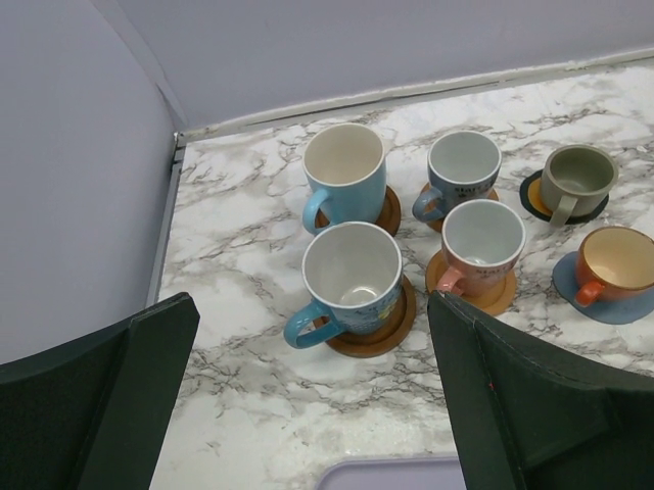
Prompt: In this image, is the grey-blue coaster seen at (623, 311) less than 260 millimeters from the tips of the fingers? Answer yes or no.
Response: no

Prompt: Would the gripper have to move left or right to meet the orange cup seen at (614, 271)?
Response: right

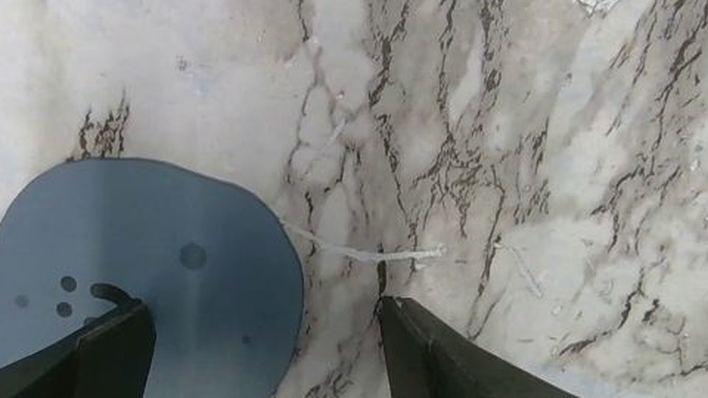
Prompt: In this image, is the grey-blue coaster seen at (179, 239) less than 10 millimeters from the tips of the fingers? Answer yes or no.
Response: no

